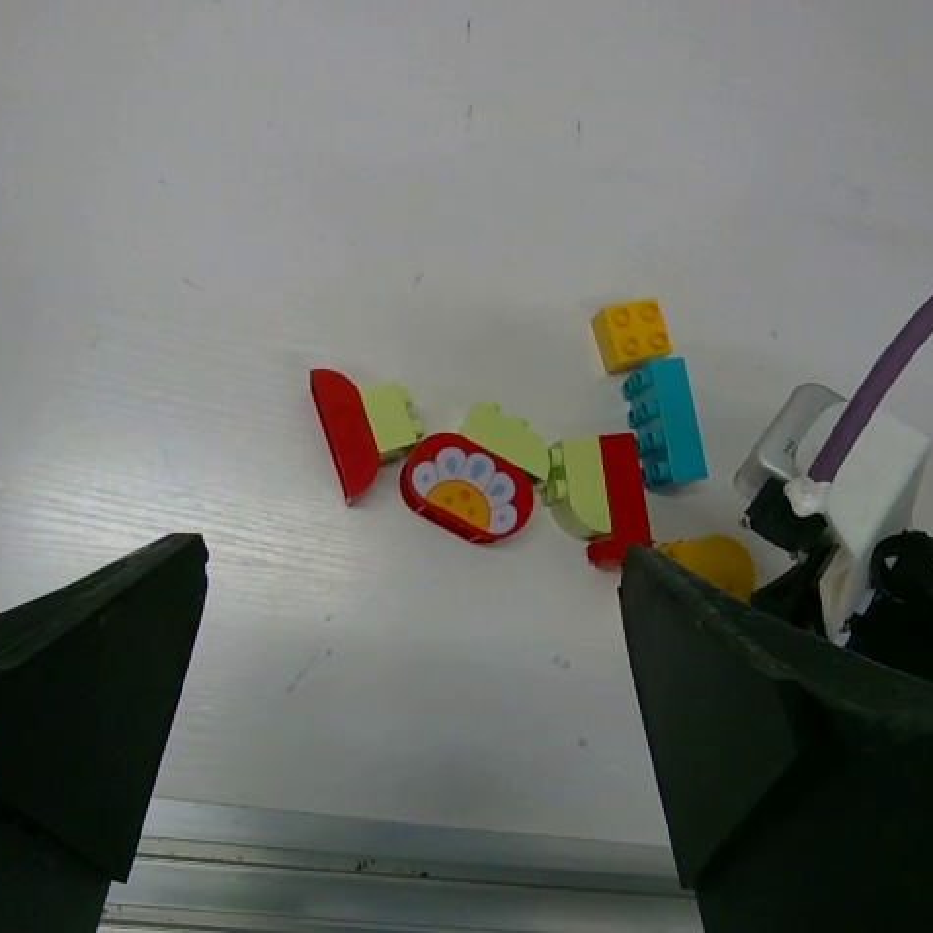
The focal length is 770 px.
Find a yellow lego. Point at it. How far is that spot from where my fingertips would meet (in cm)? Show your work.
Where the fingertips would meet: at (407, 557), depth ≈ 14.9 cm
Yellow lego: at (631, 336), depth ≈ 39.6 cm
Ahead = object depth - fingertip depth = 39.6 - 14.9 = 24.7 cm
Right of the fingertips ≈ 10.5 cm
Down from the fingertips ≈ -8.6 cm
Straight-line distance = √(ahead² + right² + down²) = √(24.7² + 10.5² + (-8.6)²) = 28.2 cm
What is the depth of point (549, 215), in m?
0.423
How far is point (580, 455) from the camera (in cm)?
37.0
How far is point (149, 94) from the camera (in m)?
0.398
